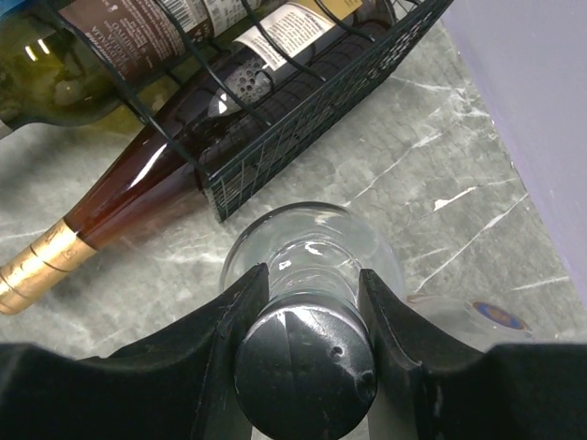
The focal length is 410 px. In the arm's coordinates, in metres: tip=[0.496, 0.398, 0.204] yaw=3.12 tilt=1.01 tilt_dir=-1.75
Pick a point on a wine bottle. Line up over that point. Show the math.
Wine bottle: at (149, 177)
Where the gripper would land: (313, 273)
Error right in the image ~ -0.083 m
Error up in the image ~ 0.061 m
Image right, in the arm's axes = (cos(yaw), sin(yaw)) = (cos(3.12), sin(3.12)) = (-1.000, 0.022)
Image up, in the arm's axes = (-sin(yaw), cos(yaw)) = (-0.022, -1.000)
Move = error right * image right + error up * image up = -0.083 * (-1.000, 0.022) + 0.061 * (-0.022, -1.000) = (0.082, -0.063) m
New position = tip + move = (0.496, 0.398) + (0.082, -0.063) = (0.578, 0.335) m
Length of the move = sqrt(0.082**2 + (-0.063)**2) = 0.103 m
Lined up already (within 0.02 m)? 0.103 >= 0.02, so no
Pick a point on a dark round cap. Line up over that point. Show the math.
Dark round cap: at (303, 370)
Where the gripper would land: (313, 273)
Error right in the image ~ -0.014 m
Error up in the image ~ -0.020 m
Image right, in the arm's axes = (cos(yaw), sin(yaw)) = (cos(3.12), sin(3.12)) = (-1.000, 0.022)
Image up, in the arm's axes = (-sin(yaw), cos(yaw)) = (-0.022, -1.000)
Move = error right * image right + error up * image up = -0.014 * (-1.000, 0.022) + (-0.020) * (-0.022, -1.000) = (0.014, 0.020) m
New position = tip + move = (0.496, 0.398) + (0.014, 0.020) = (0.510, 0.418) m
Length of the move = sqrt(0.014**2 + 0.020**2) = 0.024 m
Lined up already (within 0.02 m)? 0.024 >= 0.02, so no
